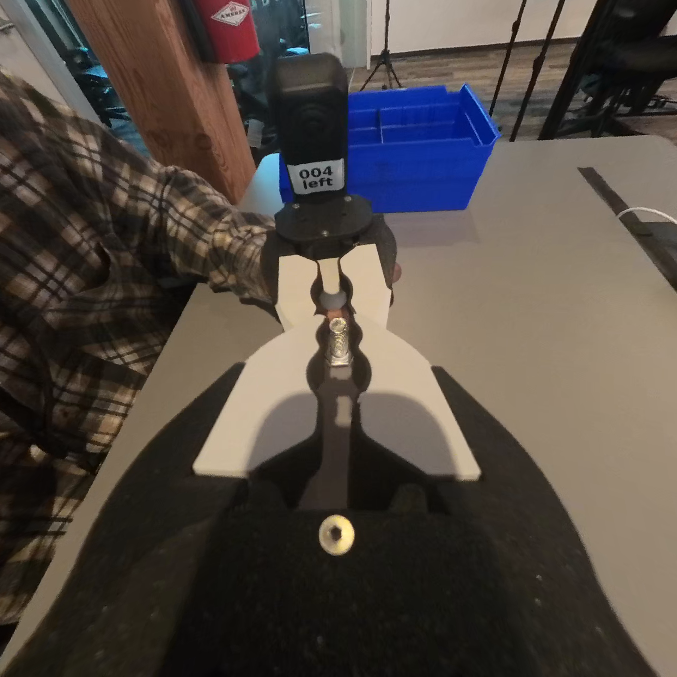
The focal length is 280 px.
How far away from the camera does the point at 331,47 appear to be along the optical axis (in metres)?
3.468

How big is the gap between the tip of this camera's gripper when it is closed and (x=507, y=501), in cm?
10.1

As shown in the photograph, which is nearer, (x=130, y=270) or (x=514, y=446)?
(x=514, y=446)

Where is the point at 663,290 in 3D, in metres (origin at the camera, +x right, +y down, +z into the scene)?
(0.369, -0.054, 0.322)

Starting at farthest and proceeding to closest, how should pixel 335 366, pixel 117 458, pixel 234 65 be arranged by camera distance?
1. pixel 234 65
2. pixel 117 458
3. pixel 335 366

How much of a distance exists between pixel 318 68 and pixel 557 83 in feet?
13.597

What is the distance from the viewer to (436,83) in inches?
119.10

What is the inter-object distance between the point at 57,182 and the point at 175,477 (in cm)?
35.5

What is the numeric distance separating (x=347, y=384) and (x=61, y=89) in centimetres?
252.2

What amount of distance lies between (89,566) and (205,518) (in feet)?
0.060

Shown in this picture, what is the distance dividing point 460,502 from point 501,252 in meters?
0.406

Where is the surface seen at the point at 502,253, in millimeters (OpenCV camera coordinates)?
(220, -113, 380)

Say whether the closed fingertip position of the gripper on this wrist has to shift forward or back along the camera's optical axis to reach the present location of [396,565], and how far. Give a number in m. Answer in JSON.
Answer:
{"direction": "back", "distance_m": 0.098}

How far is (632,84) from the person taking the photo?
1.571 meters

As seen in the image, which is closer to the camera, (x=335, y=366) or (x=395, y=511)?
(x=395, y=511)

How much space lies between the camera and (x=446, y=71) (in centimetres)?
323.3

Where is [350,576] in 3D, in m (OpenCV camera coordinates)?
(0.002, 0.037, 0.044)

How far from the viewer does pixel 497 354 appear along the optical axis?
0.295m

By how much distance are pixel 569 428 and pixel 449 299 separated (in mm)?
172

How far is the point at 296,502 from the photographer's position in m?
0.230

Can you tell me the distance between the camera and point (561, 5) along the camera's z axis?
124.0 centimetres

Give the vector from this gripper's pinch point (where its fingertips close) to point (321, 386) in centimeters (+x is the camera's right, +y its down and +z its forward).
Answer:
(-1.7, 5.9, 14.7)

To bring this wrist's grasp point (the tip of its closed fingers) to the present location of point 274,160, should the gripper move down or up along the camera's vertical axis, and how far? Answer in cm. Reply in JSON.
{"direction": "up", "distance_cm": 36.4}

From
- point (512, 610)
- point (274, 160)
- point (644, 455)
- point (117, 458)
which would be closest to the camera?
point (512, 610)

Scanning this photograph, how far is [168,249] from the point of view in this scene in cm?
37.2

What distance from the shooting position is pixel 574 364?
280 millimetres

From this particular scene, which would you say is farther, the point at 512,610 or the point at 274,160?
the point at 274,160
